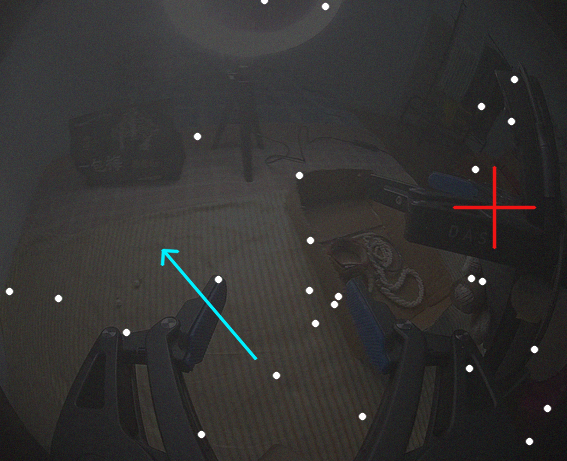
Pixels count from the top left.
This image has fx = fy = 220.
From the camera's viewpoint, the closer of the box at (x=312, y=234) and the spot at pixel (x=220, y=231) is the box at (x=312, y=234).
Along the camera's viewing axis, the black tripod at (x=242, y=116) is 33.4 centimeters out.
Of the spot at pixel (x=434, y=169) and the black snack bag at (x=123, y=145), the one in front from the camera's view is the black snack bag at (x=123, y=145).
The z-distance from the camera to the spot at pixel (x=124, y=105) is 24.5 centimeters.
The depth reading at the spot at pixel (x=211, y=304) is 9.8 centimeters.
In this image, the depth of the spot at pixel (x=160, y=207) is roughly 31.2 centimeters.
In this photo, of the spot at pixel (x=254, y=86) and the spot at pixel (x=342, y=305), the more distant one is the spot at pixel (x=254, y=86).
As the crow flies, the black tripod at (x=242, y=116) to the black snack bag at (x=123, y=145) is 21.5 centimeters.
